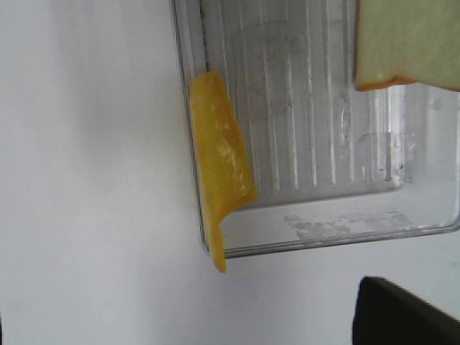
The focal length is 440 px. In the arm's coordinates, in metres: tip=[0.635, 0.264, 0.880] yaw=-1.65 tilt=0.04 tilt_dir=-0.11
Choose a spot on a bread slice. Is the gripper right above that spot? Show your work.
Bread slice: pixel (409, 39)
Where the gripper would land: (172, 169)
Gap right in the image ≈ 0.104 m
Gap up in the image ≈ 0.073 m
Image right, in the arm's axes = (cos(yaw), sin(yaw)) = (cos(-1.65), sin(-1.65)) = (-0.079, -0.997)
Image up, in the arm's axes = (-sin(yaw), cos(yaw)) = (0.997, -0.079)
Move = gap right * image right + gap up * image up = 0.104 * (-0.079, -0.997) + 0.073 * (0.997, -0.079) = (0.065, -0.109) m
Target = tip + move = (0.635, 0.264) + (0.065, -0.109) = (0.700, 0.155) m
Length of the move = sqrt(0.065^2 + (-0.109)^2) = 0.127 m
Lined up (within 0.02 m)? 0.127 >= 0.02, so no
